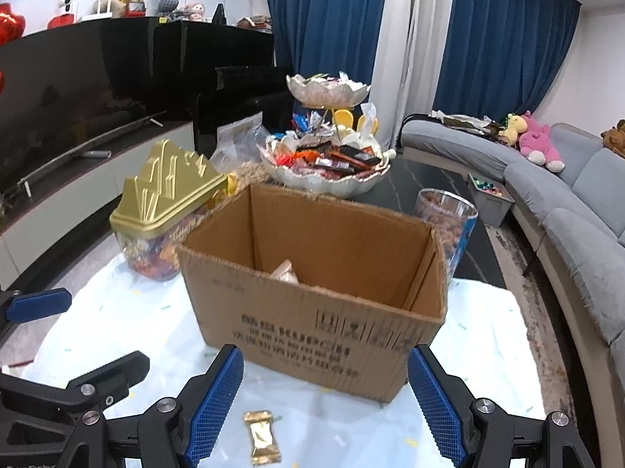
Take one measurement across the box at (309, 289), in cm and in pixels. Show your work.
Real span ≈ 20.3 cm
Edge pixels: (287, 373), (334, 198)
Apparent span = √((334 − 287)² + (373 − 198)²) = 181 px
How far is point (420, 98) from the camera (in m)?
2.14
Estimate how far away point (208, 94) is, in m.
1.39
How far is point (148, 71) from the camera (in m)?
1.23
